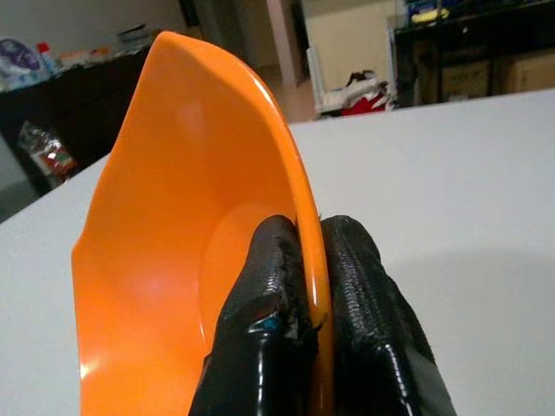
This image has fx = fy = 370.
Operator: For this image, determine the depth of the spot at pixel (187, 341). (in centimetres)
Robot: 18.6
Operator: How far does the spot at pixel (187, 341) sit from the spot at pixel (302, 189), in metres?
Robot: 0.140
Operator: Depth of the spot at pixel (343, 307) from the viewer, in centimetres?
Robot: 6.3
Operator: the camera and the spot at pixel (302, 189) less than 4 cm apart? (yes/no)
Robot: No.
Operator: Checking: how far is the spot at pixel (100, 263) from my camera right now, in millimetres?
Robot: 196
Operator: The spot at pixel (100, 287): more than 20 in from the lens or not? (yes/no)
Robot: No.
